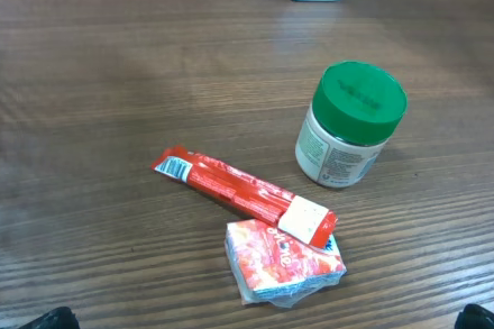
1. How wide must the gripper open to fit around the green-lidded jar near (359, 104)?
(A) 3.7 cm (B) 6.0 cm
(B) 6.0 cm
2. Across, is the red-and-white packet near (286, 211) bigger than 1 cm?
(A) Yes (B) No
(A) Yes
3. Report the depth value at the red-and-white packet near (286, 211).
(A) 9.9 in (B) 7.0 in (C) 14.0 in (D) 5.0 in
(A) 9.9 in
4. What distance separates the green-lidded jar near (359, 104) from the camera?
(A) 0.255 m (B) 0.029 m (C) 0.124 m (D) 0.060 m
(A) 0.255 m
